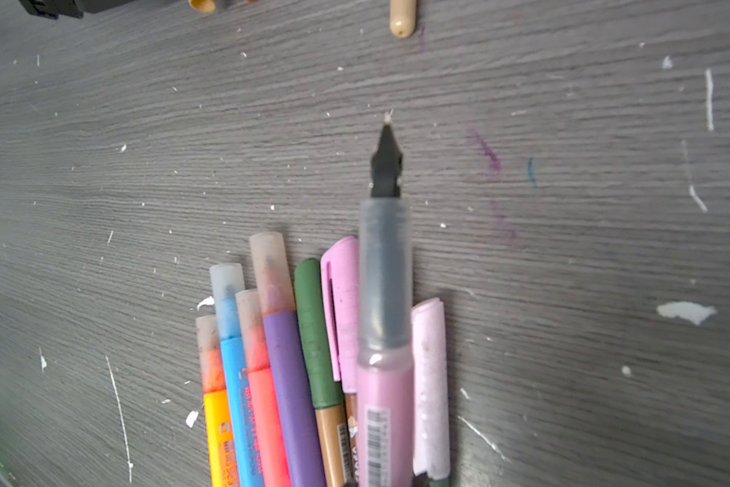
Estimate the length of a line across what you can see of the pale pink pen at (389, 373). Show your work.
Real size ≈ 1.1 cm
Opposite edges: (356, 374), (413, 373)
Size in pixels = √((413 − 356)² + (374 − 373)²) = 57 px
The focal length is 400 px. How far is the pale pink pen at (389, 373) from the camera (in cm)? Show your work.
Distance = focal length × real size / size in pixels = 400 × 1.1 / 57 = 7.7 cm
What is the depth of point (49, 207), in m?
0.323
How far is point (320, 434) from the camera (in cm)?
16.4
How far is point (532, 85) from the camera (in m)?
0.138
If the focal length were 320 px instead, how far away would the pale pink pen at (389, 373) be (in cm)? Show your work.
Distance = focal length × real size / size in pixels = 320 × 1.1 / 57 = 6.2 cm
